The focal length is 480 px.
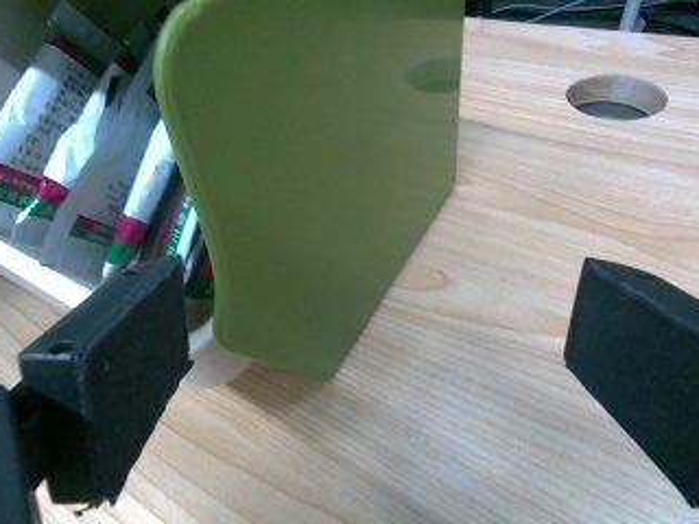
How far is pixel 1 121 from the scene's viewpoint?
0.498ft

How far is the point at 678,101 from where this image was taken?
261mm

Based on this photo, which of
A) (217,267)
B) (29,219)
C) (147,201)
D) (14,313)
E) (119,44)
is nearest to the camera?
(217,267)

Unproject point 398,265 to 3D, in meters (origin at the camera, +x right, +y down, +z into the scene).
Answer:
(0.020, 0.001, 0.194)

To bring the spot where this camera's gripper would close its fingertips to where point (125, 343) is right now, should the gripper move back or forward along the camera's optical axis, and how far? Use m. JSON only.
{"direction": "back", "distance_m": 0.044}

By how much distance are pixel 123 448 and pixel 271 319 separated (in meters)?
0.056

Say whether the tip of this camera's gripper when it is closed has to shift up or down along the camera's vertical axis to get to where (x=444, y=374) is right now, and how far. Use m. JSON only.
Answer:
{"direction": "down", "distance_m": 0.033}

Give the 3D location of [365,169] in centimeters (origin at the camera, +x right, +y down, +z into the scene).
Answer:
(0.5, -2.8, 14.4)

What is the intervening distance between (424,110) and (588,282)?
0.328ft

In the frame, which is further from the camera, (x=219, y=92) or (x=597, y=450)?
(x=597, y=450)

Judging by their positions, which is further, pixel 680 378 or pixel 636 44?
pixel 636 44

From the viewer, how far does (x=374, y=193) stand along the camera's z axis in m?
0.154

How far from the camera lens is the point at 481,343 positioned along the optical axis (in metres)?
0.174

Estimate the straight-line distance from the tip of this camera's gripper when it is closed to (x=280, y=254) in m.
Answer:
0.023

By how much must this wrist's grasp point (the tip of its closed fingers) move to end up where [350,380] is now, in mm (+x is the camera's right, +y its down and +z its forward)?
(-4, 36, 57)

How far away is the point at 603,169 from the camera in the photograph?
0.230 meters

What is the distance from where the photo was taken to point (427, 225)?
21.1 centimetres

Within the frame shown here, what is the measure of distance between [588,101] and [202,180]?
283mm

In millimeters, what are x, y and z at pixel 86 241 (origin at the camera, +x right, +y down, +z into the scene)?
(-83, -7, 145)

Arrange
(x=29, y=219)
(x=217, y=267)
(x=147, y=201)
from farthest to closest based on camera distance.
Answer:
(x=29, y=219), (x=147, y=201), (x=217, y=267)

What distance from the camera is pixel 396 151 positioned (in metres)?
0.159

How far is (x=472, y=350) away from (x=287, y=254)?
0.286 ft

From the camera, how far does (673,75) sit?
0.279m

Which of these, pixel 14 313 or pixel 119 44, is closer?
pixel 119 44

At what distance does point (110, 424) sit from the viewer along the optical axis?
0.211 ft

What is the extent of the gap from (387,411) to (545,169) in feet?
0.482
